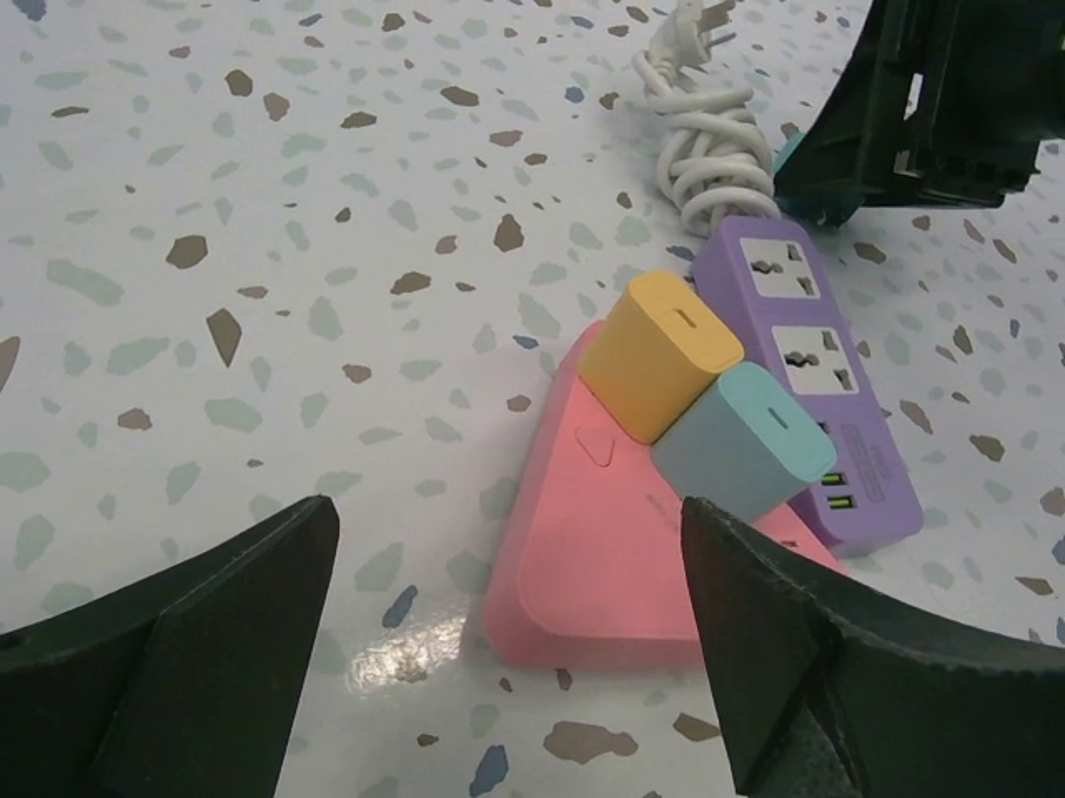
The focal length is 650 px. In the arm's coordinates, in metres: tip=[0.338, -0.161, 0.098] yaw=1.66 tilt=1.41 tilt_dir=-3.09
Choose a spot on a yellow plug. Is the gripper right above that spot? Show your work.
Yellow plug: at (671, 346)
Going straight down, the gripper lands at: (463, 610)
Gap right in the image ≈ 0.052 m
Gap up in the image ≈ 0.064 m
Image right, in the arm's axes = (cos(yaw), sin(yaw)) = (cos(1.66), sin(1.66)) = (-0.089, 0.996)
Image up, in the arm's axes = (-sin(yaw), cos(yaw)) = (-0.996, -0.089)
Move = gap right × image right + gap up × image up = 0.052 × (-0.089, 0.996) + 0.064 × (-0.996, -0.089) = (-0.068, 0.046) m
Goal = tip + move = (0.338, -0.161) + (-0.068, 0.046) = (0.270, -0.115) m
Distance to move = √((-0.068)² + 0.046²) = 0.082 m
Lined up (within 0.02 m)? 0.082 ≥ 0.02, so no
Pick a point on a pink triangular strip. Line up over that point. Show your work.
Pink triangular strip: at (641, 541)
Going straight down, the gripper lands at: (463, 610)
Gap right in the image ≈ 0.051 m
Gap up in the image ≈ 0.014 m
Image right, in the arm's axes = (cos(yaw), sin(yaw)) = (cos(1.66), sin(1.66)) = (-0.089, 0.996)
Image up, in the arm's axes = (-sin(yaw), cos(yaw)) = (-0.996, -0.089)
Move = gap right × image right + gap up × image up = 0.051 × (-0.089, 0.996) + 0.014 × (-0.996, -0.089) = (-0.018, 0.050) m
Goal = tip + move = (0.338, -0.161) + (-0.018, 0.050) = (0.320, -0.111) m
Distance to move = √((-0.018)² + 0.050²) = 0.053 m
Lined up before moving (within 0.02 m)? 0.053 ≥ 0.02, so no
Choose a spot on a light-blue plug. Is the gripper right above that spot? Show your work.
Light-blue plug: at (743, 438)
Going straight down, the gripper lands at: (463, 610)
Gap right in the image ≈ 0.073 m
Gap up in the image ≈ 0.036 m
Image right, in the arm's axes = (cos(yaw), sin(yaw)) = (cos(1.66), sin(1.66)) = (-0.089, 0.996)
Image up, in the arm's axes = (-sin(yaw), cos(yaw)) = (-0.996, -0.089)
Move = gap right × image right + gap up × image up = 0.073 × (-0.089, 0.996) + 0.036 × (-0.996, -0.089) = (-0.042, 0.070) m
Goal = tip + move = (0.338, -0.161) + (-0.042, 0.070) = (0.296, -0.091) m
Distance to move = √((-0.042)² + 0.070²) = 0.082 m
Lined up (within 0.02 m)? 0.082 ≥ 0.02, so no
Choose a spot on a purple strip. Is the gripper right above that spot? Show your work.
Purple strip: at (809, 374)
Going straight down, the gripper lands at: (463, 610)
Gap right in the image ≈ 0.136 m
Gap up in the image ≈ 0.096 m
Image right, in the arm's axes = (cos(yaw), sin(yaw)) = (cos(1.66), sin(1.66)) = (-0.089, 0.996)
Image up, in the arm's axes = (-sin(yaw), cos(yaw)) = (-0.996, -0.089)
Move = gap right × image right + gap up × image up = 0.136 × (-0.089, 0.996) + 0.096 × (-0.996, -0.089) = (-0.108, 0.127) m
Goal = tip + move = (0.338, -0.161) + (-0.108, 0.127) = (0.230, -0.034) m
Distance to move = √((-0.108)² + 0.127²) = 0.167 m
Lined up (within 0.02 m)? 0.167 ≥ 0.02, so no
